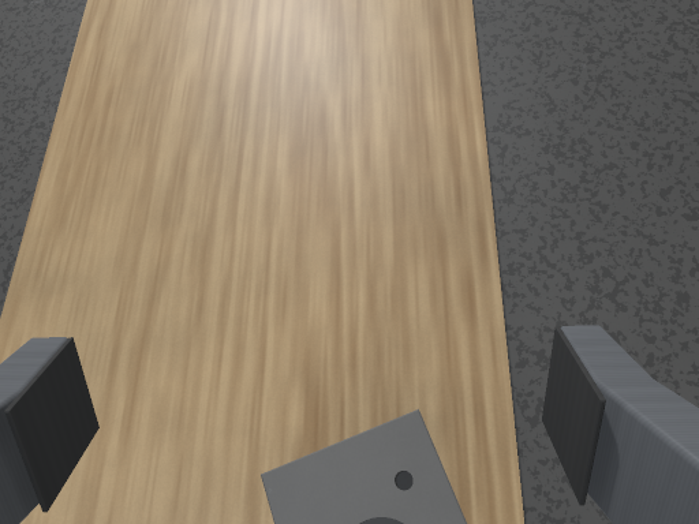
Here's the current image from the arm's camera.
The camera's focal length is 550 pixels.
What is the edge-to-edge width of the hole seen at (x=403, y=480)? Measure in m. ~0.006 m
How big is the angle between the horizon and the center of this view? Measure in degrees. ~66 degrees
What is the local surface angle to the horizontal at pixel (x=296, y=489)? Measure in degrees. ~0 degrees
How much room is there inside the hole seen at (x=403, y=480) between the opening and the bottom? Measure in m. ~0.009 m
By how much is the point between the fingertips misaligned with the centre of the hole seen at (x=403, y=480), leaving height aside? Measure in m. ~0.019 m
